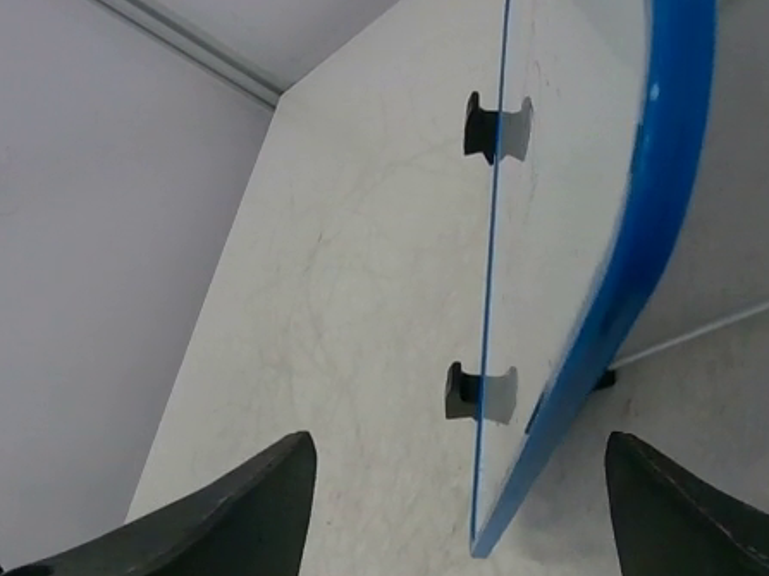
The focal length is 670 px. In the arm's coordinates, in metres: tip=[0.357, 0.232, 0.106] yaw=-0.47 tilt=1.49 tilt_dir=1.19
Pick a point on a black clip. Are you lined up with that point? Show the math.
Black clip: pixel (482, 121)
Where the gripper would land, going straight down: (698, 545)
Offset right in the picture ≈ -0.047 m
Offset up in the picture ≈ 0.214 m
Picture right, in the arm's axes = (cos(yaw), sin(yaw)) = (cos(-0.47), sin(-0.47)) = (0.892, -0.453)
Picture up, in the arm's axes = (-sin(yaw), cos(yaw)) = (0.453, 0.892)
Move = offset right × picture right + offset up × picture up = -0.047 × (0.892, -0.453) + 0.214 × (0.453, 0.892) = (0.055, 0.212) m
Goal = tip + move = (0.357, 0.232) + (0.055, 0.212) = (0.412, 0.444) m
Length of the move = √(0.055² + 0.212²) = 0.219 m
Lined up (within 0.02 m)? 0.219 ≥ 0.02, so no
